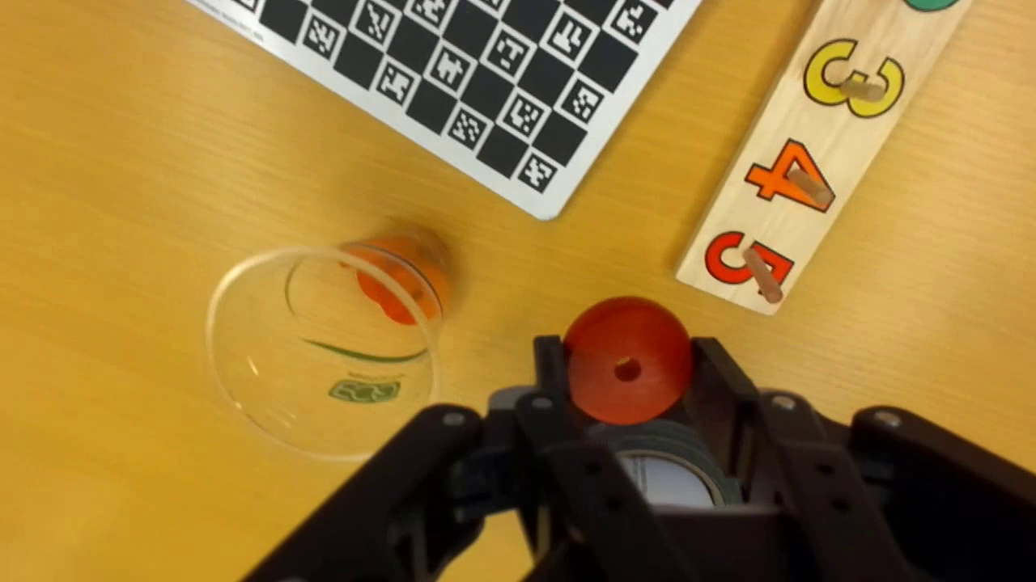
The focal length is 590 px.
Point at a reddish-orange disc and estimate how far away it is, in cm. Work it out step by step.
Location: (627, 342)
Edge pixels: (621, 298), (637, 423)
Size in pixels = √((637 − 621)² + (423 − 298)²) = 126 px
Physical size ≈ 3.3 cm
Depth = focal length × physical size ÷ size in pixels = 590 × 3.3 ÷ 126 = 15.5 cm
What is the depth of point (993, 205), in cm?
27.5
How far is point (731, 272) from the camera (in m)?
0.292
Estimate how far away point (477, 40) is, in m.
0.267
